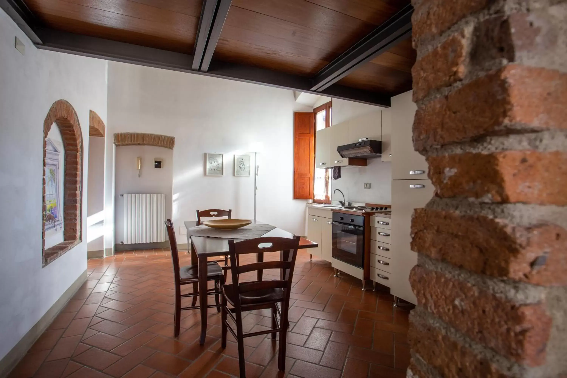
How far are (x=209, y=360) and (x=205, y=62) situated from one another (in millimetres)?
2165

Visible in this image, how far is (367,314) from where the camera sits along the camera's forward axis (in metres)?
2.92

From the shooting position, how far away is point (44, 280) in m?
2.56

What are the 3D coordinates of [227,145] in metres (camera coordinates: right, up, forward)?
(-1.11, 0.87, 5.97)

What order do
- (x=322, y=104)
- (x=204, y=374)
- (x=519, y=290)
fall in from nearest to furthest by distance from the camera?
(x=519, y=290)
(x=204, y=374)
(x=322, y=104)

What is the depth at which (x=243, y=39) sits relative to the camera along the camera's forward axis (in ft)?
6.82

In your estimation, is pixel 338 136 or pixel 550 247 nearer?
pixel 550 247

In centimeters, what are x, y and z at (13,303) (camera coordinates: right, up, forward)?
(-181, -76, 202)

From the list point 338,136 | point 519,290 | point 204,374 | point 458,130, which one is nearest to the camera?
point 519,290

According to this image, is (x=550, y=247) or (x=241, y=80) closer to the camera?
(x=550, y=247)

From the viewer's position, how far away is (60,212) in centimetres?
337

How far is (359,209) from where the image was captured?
3.96m

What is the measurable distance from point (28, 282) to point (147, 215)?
10.9ft

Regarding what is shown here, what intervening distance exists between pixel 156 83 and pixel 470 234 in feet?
19.9

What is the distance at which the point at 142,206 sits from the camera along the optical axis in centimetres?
547

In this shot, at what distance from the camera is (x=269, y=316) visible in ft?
9.39

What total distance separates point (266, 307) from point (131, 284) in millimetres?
2436

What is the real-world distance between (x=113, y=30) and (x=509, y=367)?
8.29 ft

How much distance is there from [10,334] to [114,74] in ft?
15.0

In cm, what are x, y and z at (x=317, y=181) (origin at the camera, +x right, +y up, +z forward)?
(74, 16, 650)

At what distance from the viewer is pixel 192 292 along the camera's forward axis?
3371mm

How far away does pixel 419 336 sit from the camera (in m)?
0.54

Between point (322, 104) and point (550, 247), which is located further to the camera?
point (322, 104)
